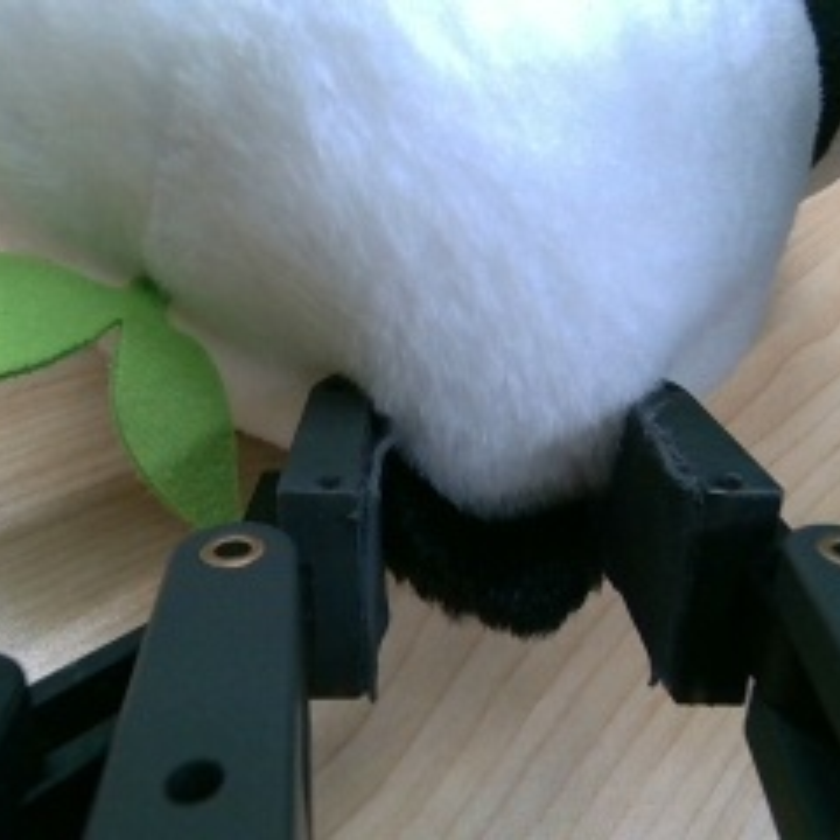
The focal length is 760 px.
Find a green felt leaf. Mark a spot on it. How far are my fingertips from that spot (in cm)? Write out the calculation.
Where the fingertips would meet: at (485, 463), depth ≈ 11.2 cm
Green felt leaf: at (173, 411), depth ≈ 10.2 cm
Ahead = object depth − fingertip depth = 10.2 − 11.2 = -1.0 cm
Right of the fingertips ≈ -4.3 cm
Down from the fingertips ≈ -0.8 cm
Distance = √(ahead² + right² + down²) = √((-1.0)² + (-4.3)² + (-0.8)²) = 4.5 cm
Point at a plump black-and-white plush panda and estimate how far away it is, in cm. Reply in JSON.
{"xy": [449, 201], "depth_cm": 9.0}
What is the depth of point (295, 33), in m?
0.085
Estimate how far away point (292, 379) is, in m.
0.103
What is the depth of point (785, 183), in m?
0.109
